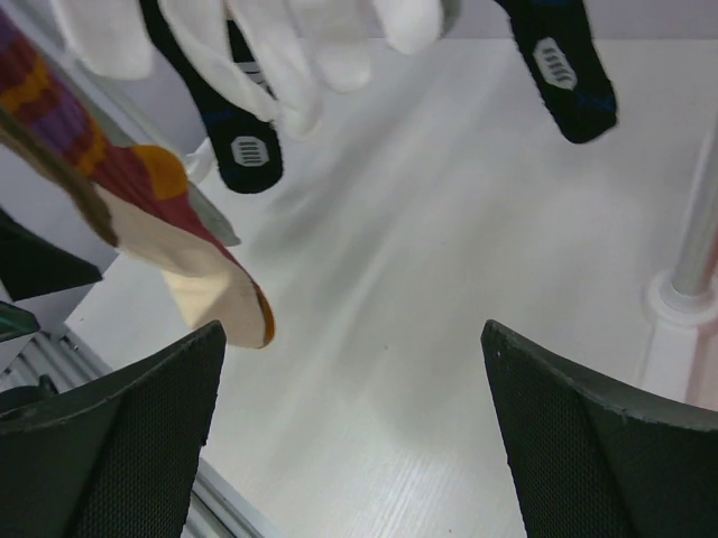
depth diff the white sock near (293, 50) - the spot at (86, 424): 10.7 cm.
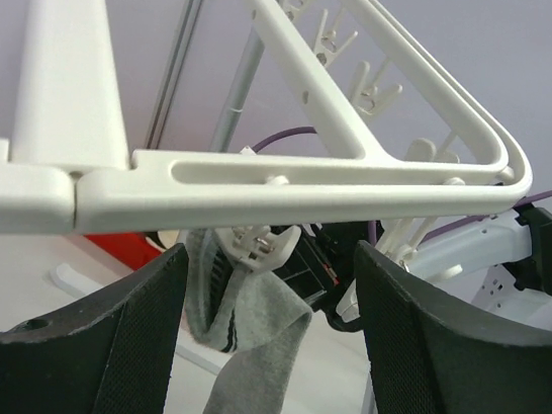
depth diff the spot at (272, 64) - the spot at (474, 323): 78.4 cm.
